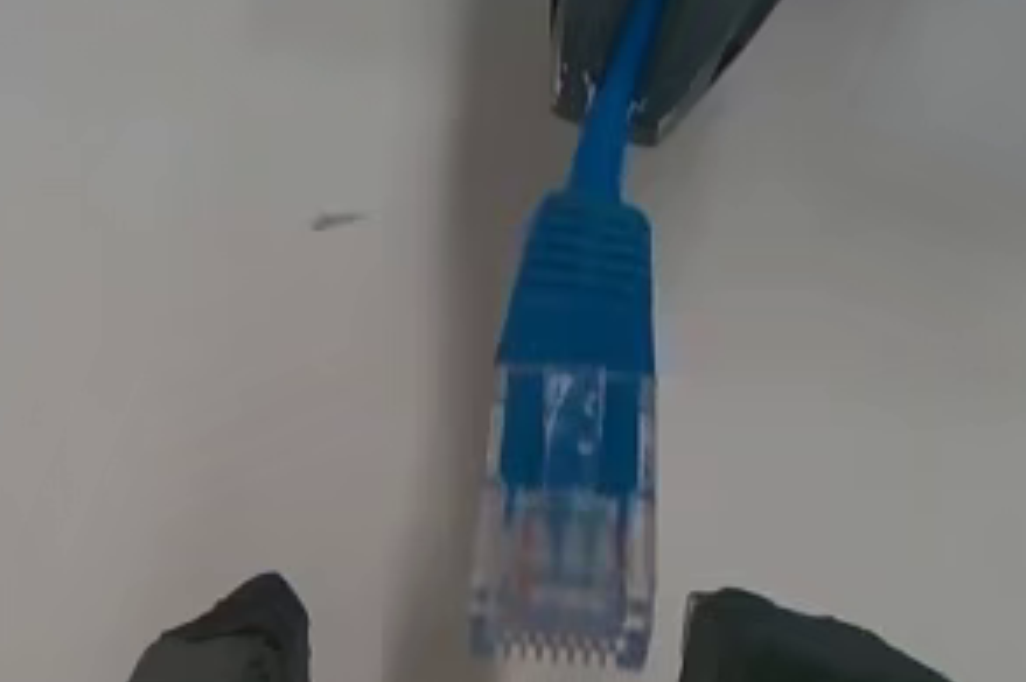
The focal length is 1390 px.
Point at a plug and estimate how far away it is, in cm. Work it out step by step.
Location: (565, 494)
Endpoints: (491, 426), (653, 426)
Apparent size = 653 − 491 = 162 px
Real size ≈ 1.2 cm
Distance = focal length × real size / apparent size = 1390 × 1.2 / 162 = 10.3 cm
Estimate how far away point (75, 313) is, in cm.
18.5
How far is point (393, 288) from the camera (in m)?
0.185
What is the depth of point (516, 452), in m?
0.100
